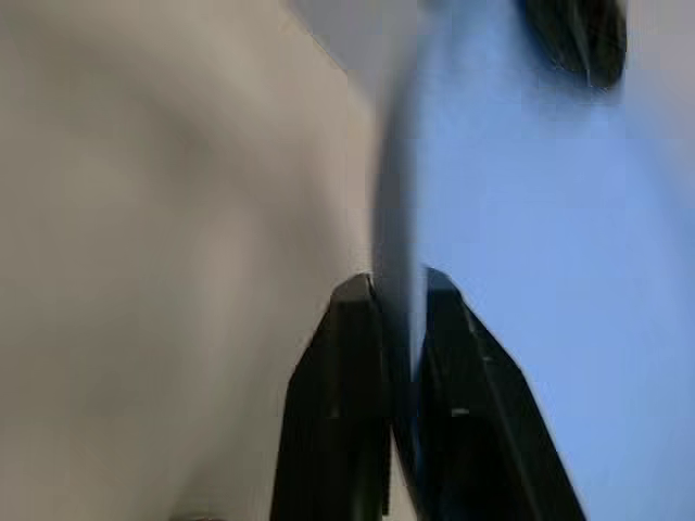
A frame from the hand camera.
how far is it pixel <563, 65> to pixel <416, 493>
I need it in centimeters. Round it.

13 cm.

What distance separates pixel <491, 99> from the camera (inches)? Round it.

5 in.

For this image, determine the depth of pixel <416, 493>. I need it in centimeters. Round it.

7 cm.

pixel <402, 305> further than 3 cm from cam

Yes.

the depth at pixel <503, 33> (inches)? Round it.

5 in.

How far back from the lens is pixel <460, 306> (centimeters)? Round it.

7 cm.

